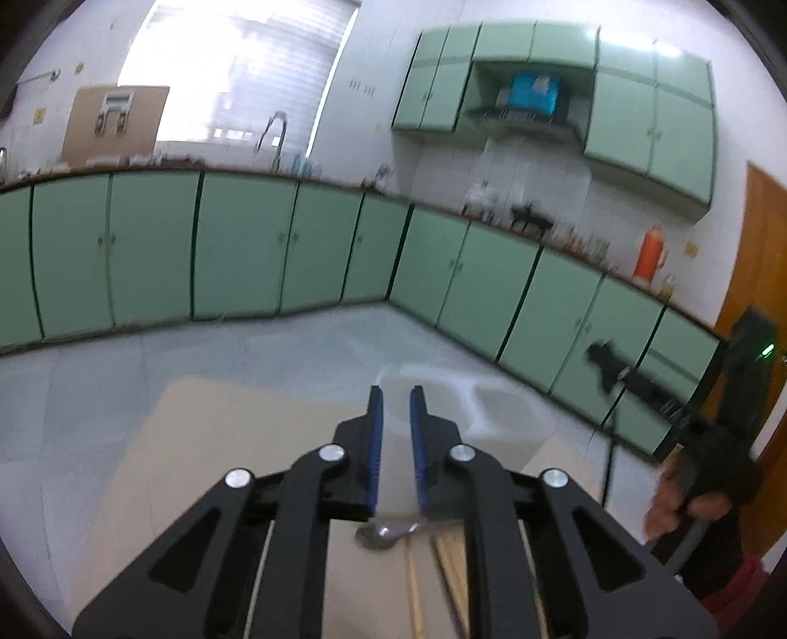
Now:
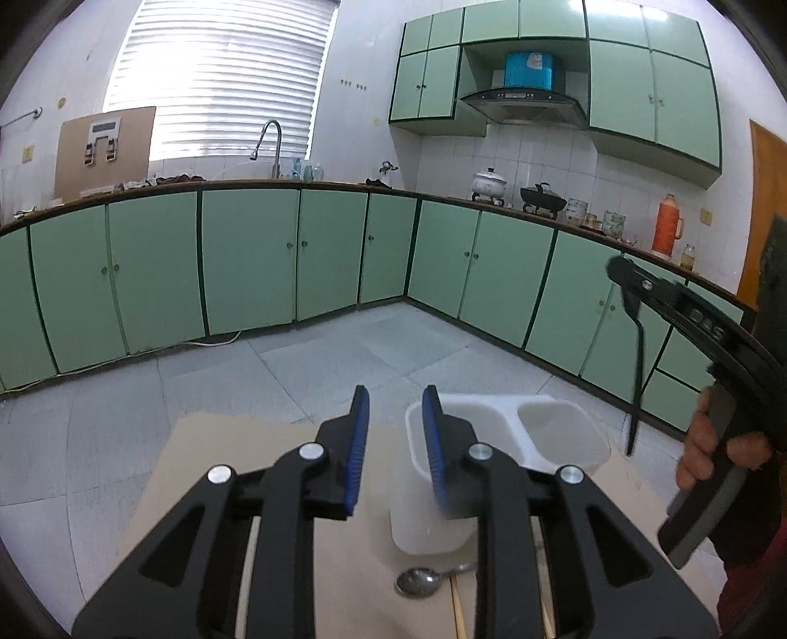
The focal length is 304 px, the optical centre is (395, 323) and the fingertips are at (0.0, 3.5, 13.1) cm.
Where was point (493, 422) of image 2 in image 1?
[451, 400]
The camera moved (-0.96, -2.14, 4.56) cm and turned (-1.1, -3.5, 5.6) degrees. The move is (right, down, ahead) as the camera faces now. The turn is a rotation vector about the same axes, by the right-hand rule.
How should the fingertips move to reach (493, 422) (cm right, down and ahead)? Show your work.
Same point in image 1: (451, 400)
Lens distortion: too large to triangulate
Depth ~ 19.3 cm
Right of the camera ~ 6.8 cm
Down from the camera ~ 6.9 cm
Offset = (right, down, depth) - fingertips = (6.8, 6.9, 19.3) - (0.0, 3.5, 13.1) = (6.8, 3.4, 6.2) cm
Between the fingers? no
